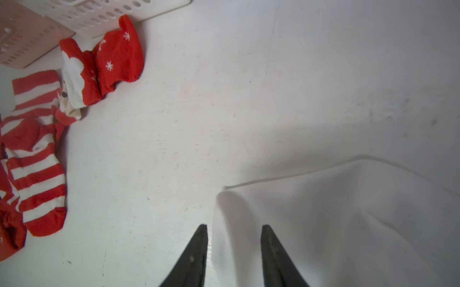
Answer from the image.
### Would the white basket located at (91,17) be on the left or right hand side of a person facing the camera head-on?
right

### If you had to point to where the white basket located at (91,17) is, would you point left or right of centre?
left

